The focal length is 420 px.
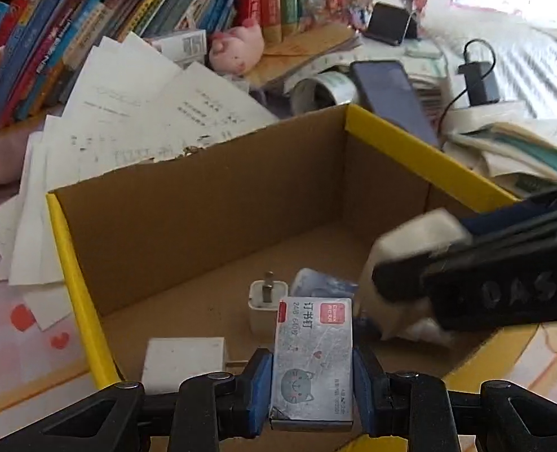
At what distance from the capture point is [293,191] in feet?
1.143

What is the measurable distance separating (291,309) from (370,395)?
0.176ft

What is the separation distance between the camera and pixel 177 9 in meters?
0.591

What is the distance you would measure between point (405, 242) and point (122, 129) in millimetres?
435

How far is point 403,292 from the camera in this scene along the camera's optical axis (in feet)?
0.495

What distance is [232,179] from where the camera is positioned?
30.9cm

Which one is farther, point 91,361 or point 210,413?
point 91,361

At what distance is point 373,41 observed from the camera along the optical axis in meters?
0.645

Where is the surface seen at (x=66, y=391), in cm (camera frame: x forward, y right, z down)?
(25.6, -15.4, 11.3)

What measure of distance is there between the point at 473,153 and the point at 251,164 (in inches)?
12.66

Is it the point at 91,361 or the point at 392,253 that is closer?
the point at 91,361

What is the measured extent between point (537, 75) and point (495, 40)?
193mm

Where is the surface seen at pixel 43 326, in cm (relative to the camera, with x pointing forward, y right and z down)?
(30.0, -19.5, 7.8)

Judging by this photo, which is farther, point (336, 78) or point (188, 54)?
point (188, 54)

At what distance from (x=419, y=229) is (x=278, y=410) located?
0.104 meters

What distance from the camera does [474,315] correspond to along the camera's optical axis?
0.307 feet

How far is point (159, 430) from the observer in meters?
0.088

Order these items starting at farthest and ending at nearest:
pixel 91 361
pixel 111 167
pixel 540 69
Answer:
pixel 540 69 > pixel 111 167 > pixel 91 361

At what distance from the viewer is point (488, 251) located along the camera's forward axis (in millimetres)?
94

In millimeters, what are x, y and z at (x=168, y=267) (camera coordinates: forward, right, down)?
(319, -85, 31)

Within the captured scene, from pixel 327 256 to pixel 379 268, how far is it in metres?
0.192

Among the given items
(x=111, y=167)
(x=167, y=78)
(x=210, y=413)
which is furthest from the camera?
(x=167, y=78)

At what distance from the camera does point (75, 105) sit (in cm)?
48.2
